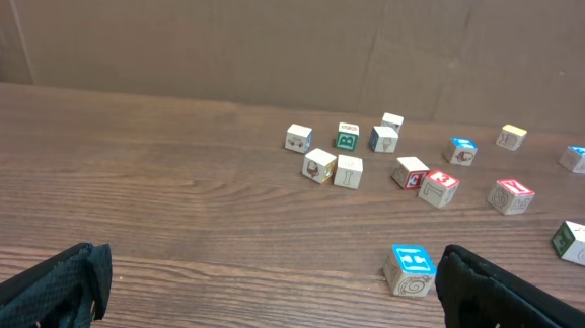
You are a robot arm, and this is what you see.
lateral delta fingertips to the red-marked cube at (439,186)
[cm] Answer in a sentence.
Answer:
For the fingers to line up with the red-marked cube at (439,186), the hand should shift 21.2 centimeters to the right.
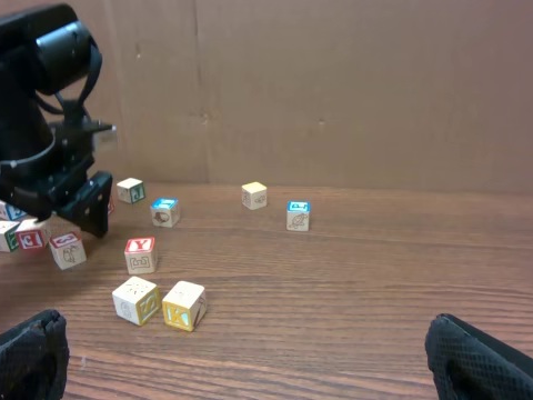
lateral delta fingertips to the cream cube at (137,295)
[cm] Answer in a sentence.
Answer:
For the fingers to line up with the cream cube at (137,295), the hand should shift 11.2 centimeters to the left.
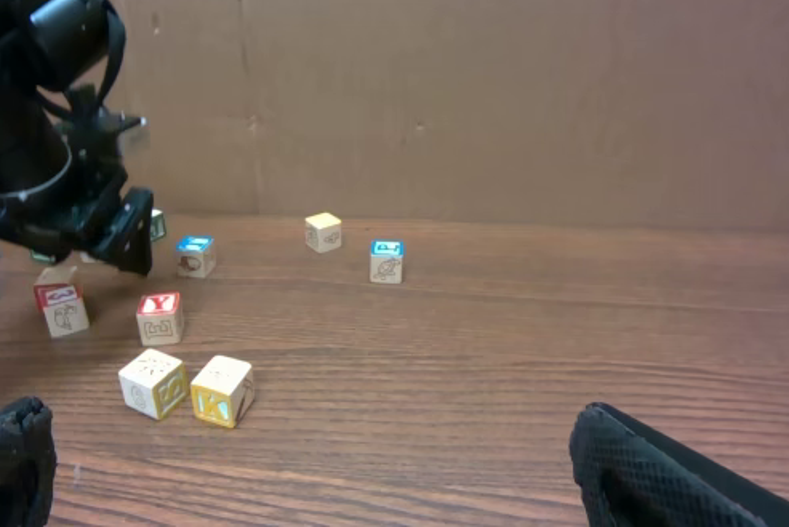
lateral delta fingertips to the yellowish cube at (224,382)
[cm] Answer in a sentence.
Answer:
For the fingers to line up with the yellowish cube at (224,382), the hand should shift 6.5 centimeters to the left.
